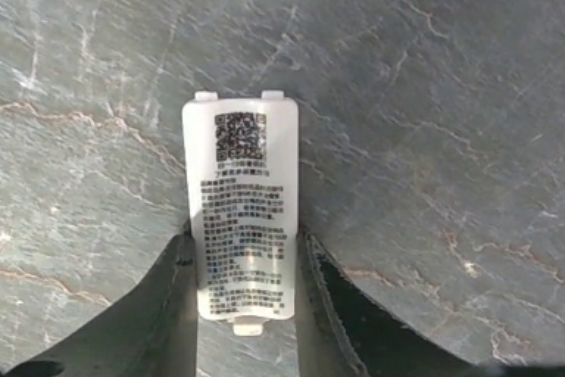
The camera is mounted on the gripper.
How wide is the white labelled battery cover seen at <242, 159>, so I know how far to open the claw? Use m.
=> 0.024 m or so.
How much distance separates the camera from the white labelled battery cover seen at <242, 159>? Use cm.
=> 13.6 cm, roughly.
